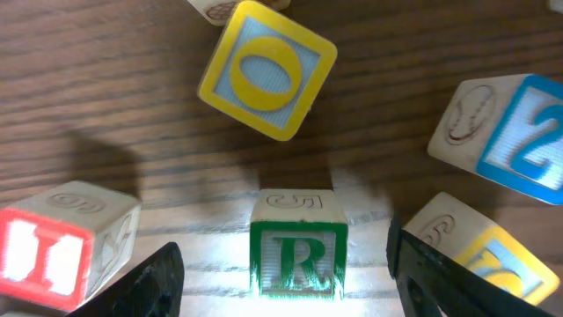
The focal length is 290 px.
<question>Give the horizontal offset in the image from the fingertips to the green-edged cube at x=300, y=224. [inches]</question>
<answer>0.3 to the right</answer>
<question>How far would the fingers have to move in a straight line to touch the block at x=273, y=60? [inches] Digits only.</question>
<answer>2.5</answer>
<question>For this image, determine the depth of the green-edged cube at x=300, y=224. [inches] Digits only.</question>
<answer>3.4</answer>
<question>In the gripper frame, where vertically is the green-edged cube at x=300, y=224 compared with the gripper's line of pointing? [inches]</question>
<answer>0.7 up</answer>
